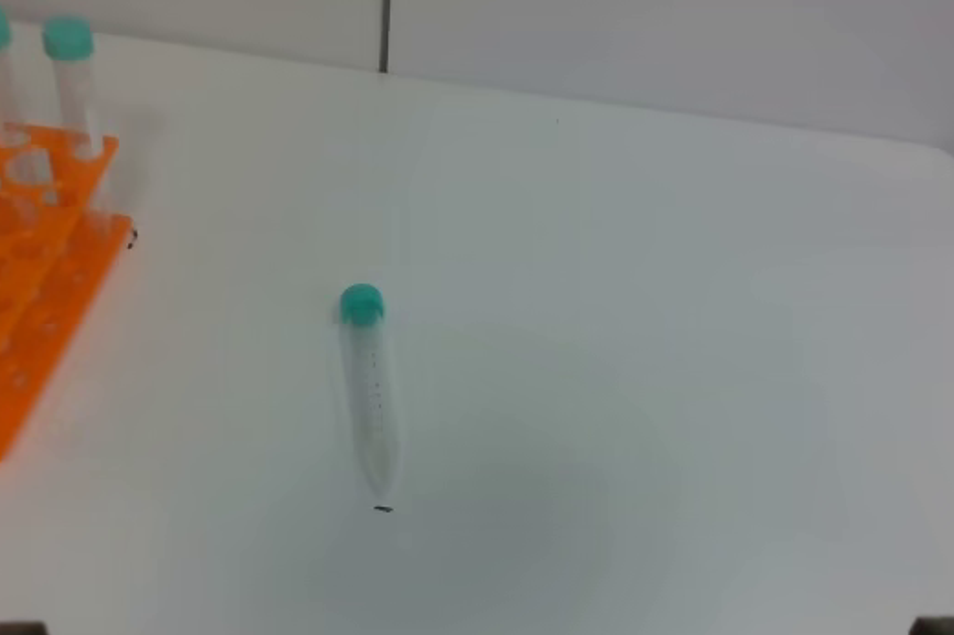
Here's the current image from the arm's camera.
[INFO] object width the tube seen at (368, 394): 22 millimeters.
[INFO] the tube seen at (368, 394) range from camera: 519 millimeters.
